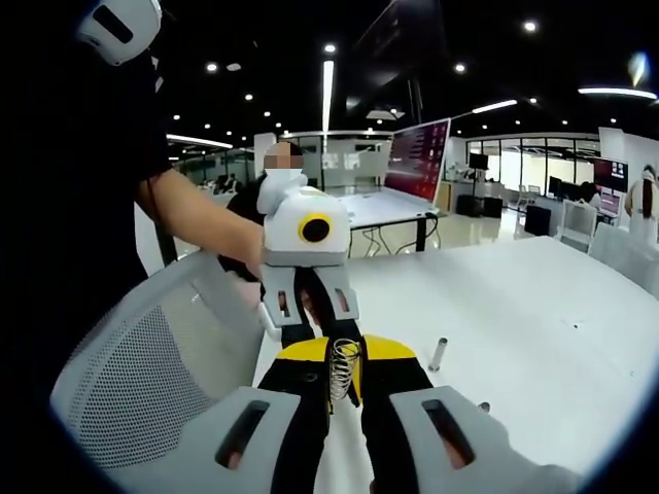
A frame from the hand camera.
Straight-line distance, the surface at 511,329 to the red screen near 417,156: 51.6 centimeters.
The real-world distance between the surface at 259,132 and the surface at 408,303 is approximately 595.9 centimeters.
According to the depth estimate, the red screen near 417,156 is 58.1 centimeters from the camera.
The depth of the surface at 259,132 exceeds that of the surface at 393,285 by 453.9 centimeters.
